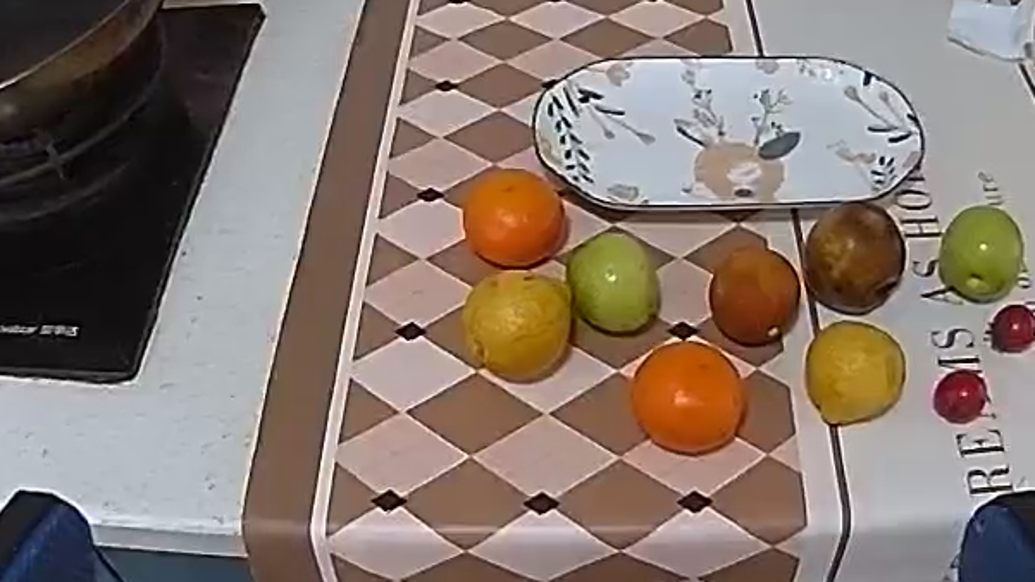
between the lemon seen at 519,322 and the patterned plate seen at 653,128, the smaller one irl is the lemon.
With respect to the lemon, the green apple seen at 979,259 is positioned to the right in the frame.
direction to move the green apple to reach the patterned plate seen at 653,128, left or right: left
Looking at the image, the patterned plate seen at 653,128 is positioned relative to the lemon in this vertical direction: up.
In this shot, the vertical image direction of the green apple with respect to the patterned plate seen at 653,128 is down.
